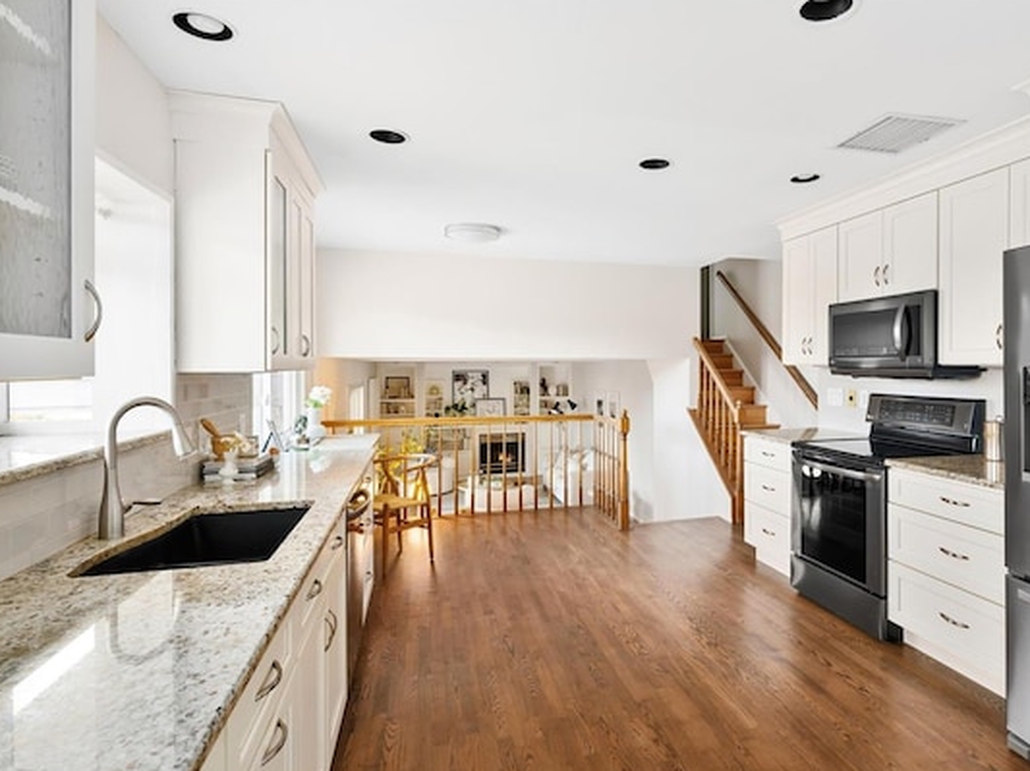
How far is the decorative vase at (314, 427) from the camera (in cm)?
395.4
